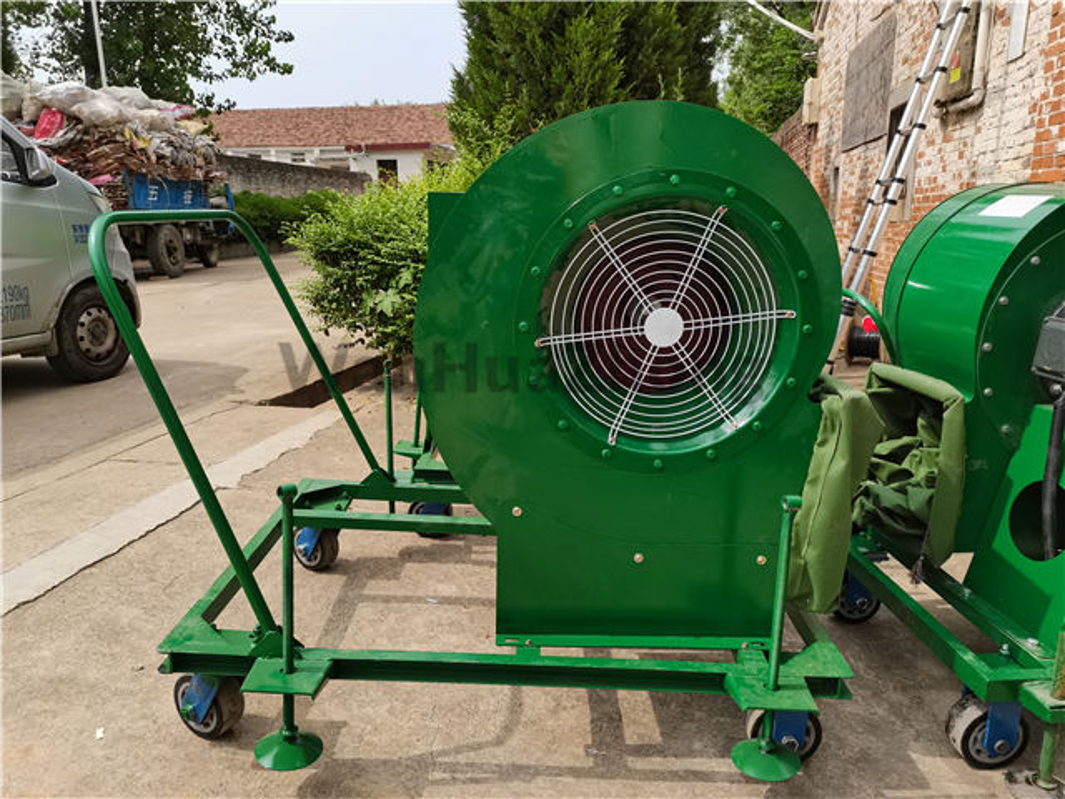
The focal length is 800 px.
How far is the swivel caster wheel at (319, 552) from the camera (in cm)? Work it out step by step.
Edge pixels: (294, 549), (339, 549)
Actual span: about 13.7 cm
Span in pixels = 339 - 294 = 45 px
Distance = focal length * actual span / span in pixels = 800 * 13.7 / 45 = 243.6 cm
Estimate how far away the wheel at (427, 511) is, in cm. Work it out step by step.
Edge pixels: (408, 512), (452, 512)
Actual span: about 14.9 cm
Span in pixels = 452 - 408 = 44 px
Distance = focal length * actual span / span in pixels = 800 * 14.9 / 44 = 270.9 cm
